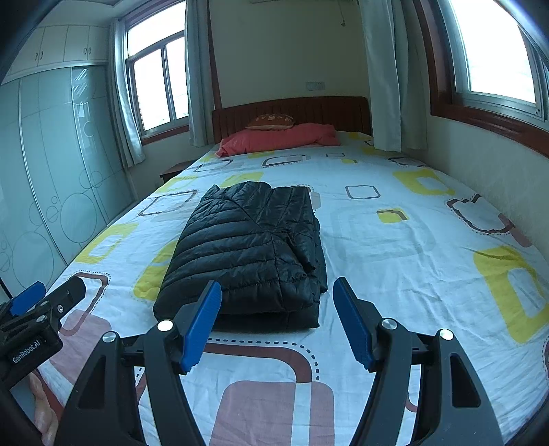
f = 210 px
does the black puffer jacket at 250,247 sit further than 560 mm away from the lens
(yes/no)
No.
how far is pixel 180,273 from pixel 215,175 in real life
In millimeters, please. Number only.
853
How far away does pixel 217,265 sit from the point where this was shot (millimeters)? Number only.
286
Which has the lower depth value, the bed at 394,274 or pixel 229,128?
bed at 394,274
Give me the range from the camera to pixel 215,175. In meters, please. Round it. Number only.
1.05
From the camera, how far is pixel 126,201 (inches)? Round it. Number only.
88
